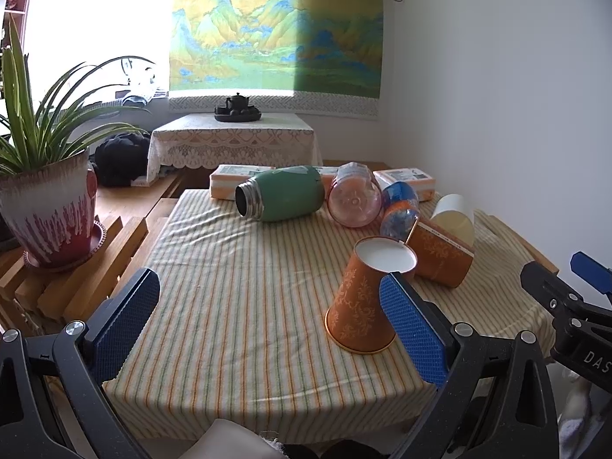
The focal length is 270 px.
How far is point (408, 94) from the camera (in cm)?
150.1
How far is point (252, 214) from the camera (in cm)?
37.7
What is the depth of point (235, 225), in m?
0.395
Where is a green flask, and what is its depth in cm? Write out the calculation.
Pixel: (279, 194)
Opposite edges: (236, 203), (323, 185)
Size in the image = sqrt((323 - 236)^2 + (203 - 185)^2) = 89 px
Physical size ≈ 13.4 cm
Depth = focal length * physical size / size in the image = 270 * 13.4 / 89 = 40.7 cm
